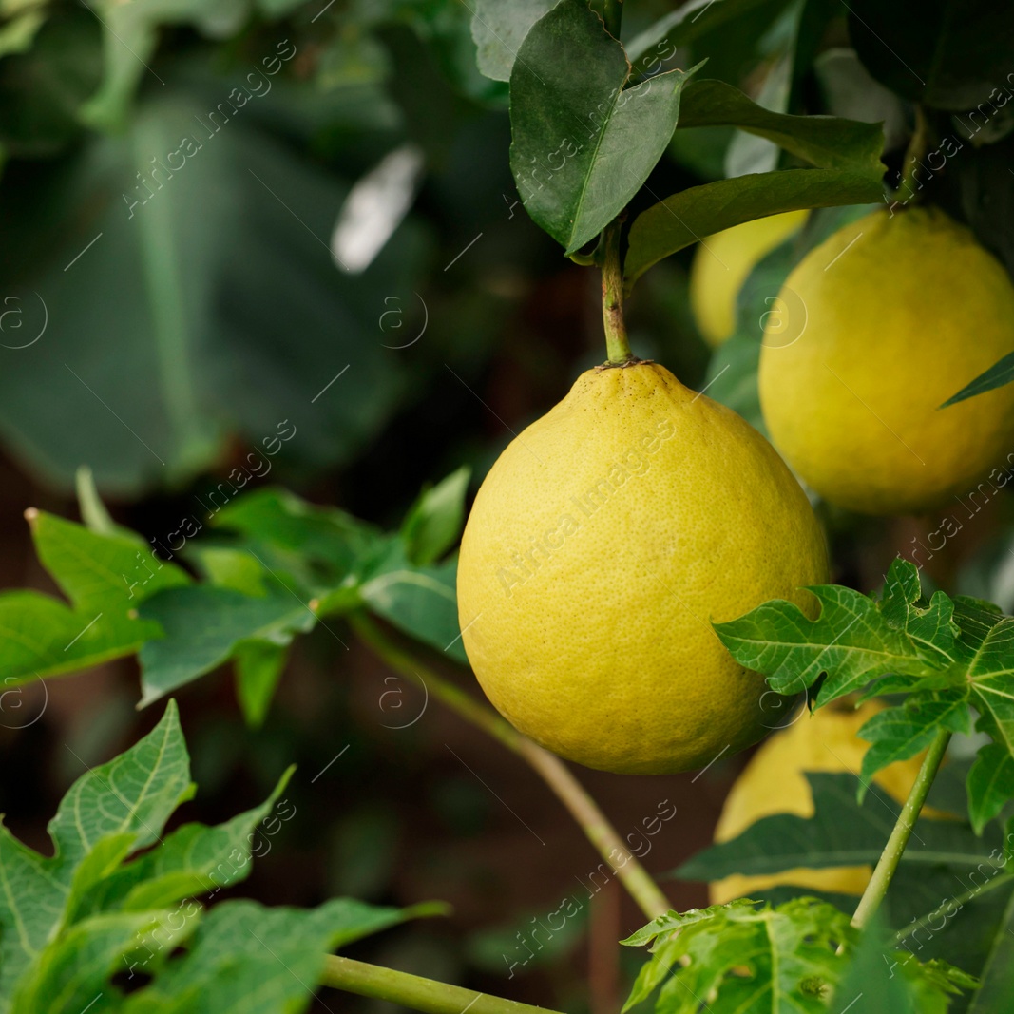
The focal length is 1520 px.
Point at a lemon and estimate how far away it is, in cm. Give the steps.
Location: (631, 573)
Opposite edges: (601, 768), (661, 367)
Span in pixels = sqrt((661 - 601)^2 + (768 - 367)^2) = 405 px
Real span ≈ 11.3 cm
Depth = focal length * real span / span in pixels = 1520 * 11.3 / 405 = 42.4 cm
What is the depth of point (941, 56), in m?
0.51
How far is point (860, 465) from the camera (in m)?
0.51
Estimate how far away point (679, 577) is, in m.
0.41
